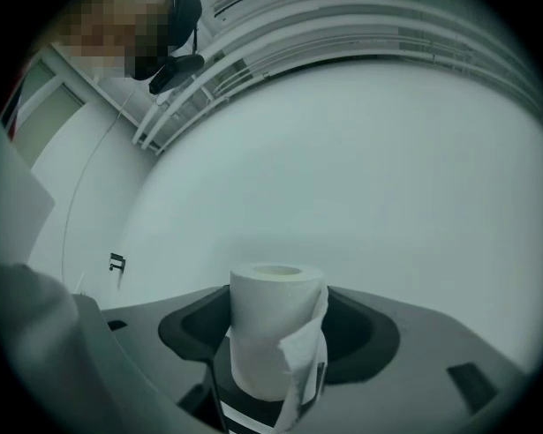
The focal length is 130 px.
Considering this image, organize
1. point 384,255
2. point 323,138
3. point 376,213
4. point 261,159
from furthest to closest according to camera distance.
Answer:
1. point 261,159
2. point 323,138
3. point 376,213
4. point 384,255

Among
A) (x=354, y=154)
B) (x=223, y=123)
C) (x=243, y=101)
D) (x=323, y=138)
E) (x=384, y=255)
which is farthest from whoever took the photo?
(x=243, y=101)

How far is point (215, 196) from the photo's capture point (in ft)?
1.160

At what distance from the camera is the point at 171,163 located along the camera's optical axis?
34.94 inches

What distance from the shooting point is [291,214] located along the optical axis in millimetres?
224

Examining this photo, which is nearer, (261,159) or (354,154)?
(354,154)

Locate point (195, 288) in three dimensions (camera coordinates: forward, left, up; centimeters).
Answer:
(24.1, 16.1, -15.1)

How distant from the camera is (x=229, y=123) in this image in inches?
26.45

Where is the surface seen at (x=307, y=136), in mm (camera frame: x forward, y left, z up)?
(306, -93, 208)

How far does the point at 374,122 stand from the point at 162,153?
2.650 metres

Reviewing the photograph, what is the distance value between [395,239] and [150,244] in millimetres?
756

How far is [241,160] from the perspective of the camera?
38.3 centimetres

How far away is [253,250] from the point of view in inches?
8.81

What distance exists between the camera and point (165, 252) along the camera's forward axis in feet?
1.177

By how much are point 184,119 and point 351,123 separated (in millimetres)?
2188

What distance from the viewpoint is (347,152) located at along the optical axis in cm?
23.3

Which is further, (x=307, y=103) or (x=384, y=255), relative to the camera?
(x=307, y=103)

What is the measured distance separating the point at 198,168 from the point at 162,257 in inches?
15.38

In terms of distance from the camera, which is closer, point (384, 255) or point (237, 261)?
point (384, 255)

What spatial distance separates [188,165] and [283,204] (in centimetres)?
65.1

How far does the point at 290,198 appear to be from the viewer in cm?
24.1

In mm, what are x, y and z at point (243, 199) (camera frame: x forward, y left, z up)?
(296, 64, 39)

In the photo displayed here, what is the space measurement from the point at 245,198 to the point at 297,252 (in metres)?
0.168
